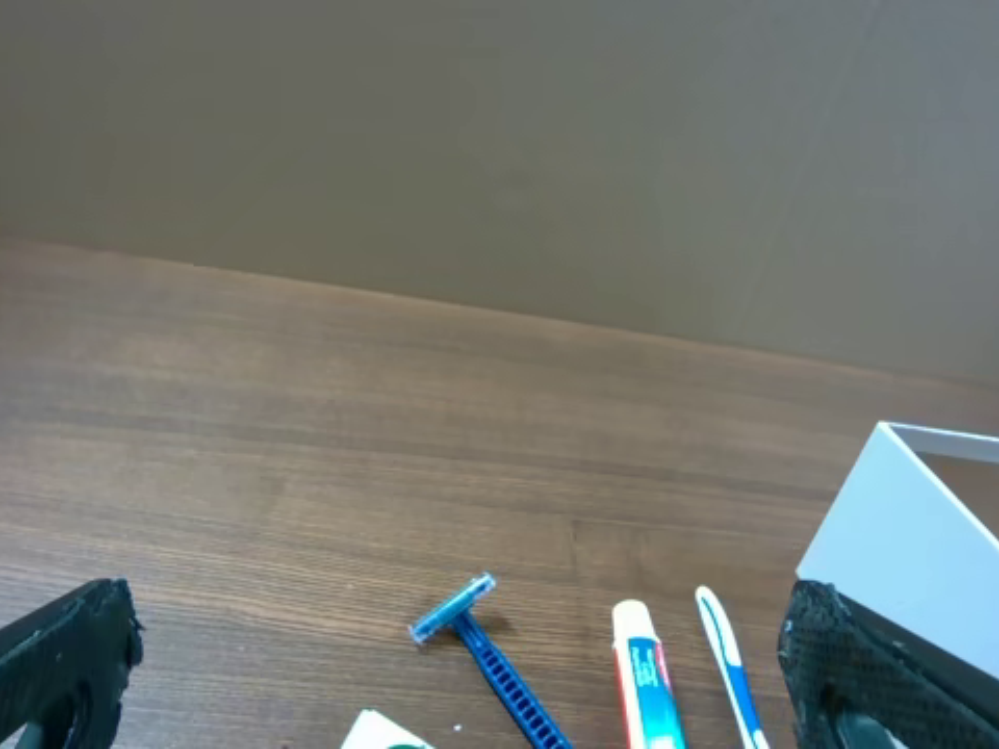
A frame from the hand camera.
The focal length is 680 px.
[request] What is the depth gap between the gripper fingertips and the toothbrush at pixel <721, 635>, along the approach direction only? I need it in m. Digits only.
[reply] 0.156
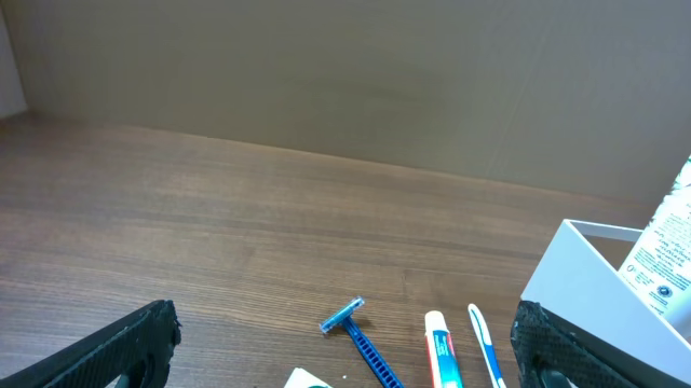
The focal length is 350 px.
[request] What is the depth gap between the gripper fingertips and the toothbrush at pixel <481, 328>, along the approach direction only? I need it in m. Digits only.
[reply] 0.157
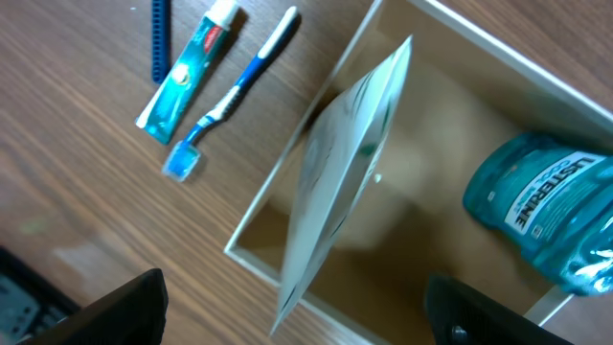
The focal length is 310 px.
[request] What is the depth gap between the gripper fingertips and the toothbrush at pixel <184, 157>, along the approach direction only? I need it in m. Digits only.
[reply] 0.196
